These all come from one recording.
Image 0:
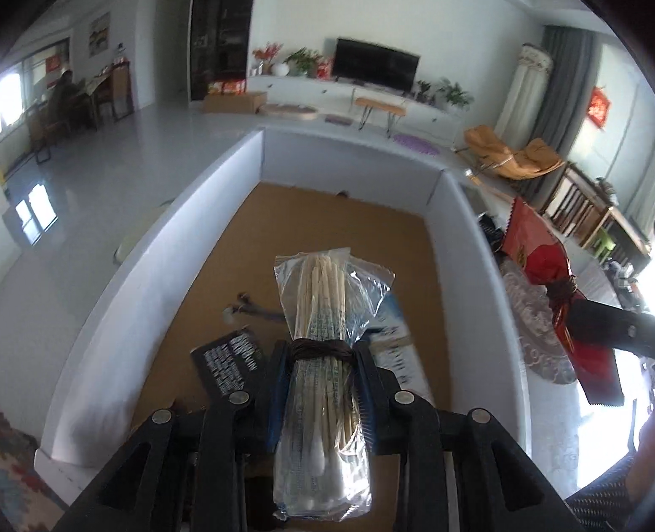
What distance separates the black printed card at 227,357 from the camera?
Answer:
The photo places the black printed card at 227,357 at a depth of 19.8 cm.
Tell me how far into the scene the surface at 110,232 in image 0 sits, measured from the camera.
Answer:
The z-distance from the camera to the surface at 110,232 in image 0 is 111.2 cm.
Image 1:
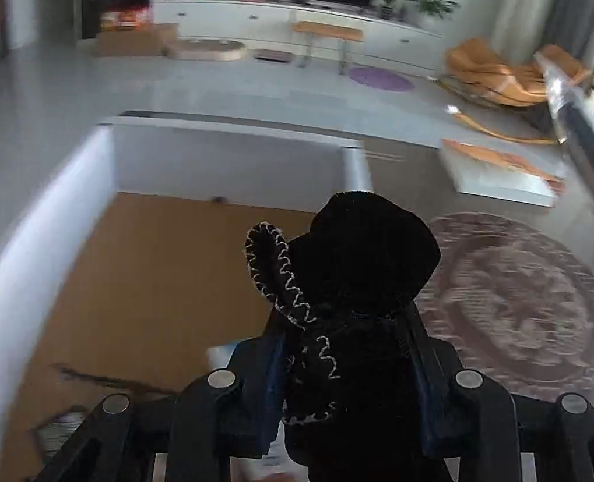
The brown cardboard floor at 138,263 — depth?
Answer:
From the viewpoint of this photo, the brown cardboard floor at 138,263 is 36.5 cm away.
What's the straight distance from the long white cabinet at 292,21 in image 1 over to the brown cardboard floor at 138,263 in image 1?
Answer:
Measured point to point, the long white cabinet at 292,21 in image 1 and the brown cardboard floor at 138,263 in image 1 are 266.8 cm apart.
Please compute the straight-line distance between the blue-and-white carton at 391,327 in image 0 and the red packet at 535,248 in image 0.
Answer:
The straight-line distance between the blue-and-white carton at 391,327 in image 0 and the red packet at 535,248 in image 0 is 34.1 cm.
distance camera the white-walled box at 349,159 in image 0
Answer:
The estimated depth of the white-walled box at 349,159 in image 0 from the camera is 40.1 cm.
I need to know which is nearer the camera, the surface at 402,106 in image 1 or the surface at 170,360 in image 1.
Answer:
Of the surface at 402,106 in image 1 and the surface at 170,360 in image 1, the shallower in depth is the surface at 170,360 in image 1.
